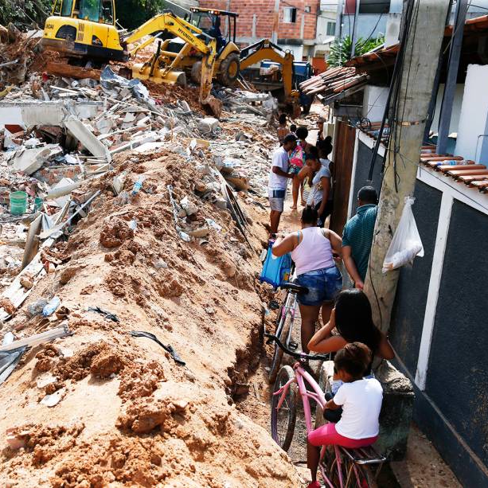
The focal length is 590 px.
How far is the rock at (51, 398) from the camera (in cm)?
397.3
